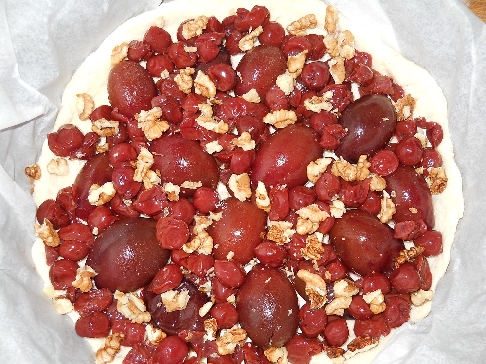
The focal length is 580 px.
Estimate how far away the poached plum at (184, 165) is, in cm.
36.5
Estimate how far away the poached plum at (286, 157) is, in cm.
36.3
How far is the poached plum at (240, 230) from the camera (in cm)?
35.2
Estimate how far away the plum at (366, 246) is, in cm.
34.6
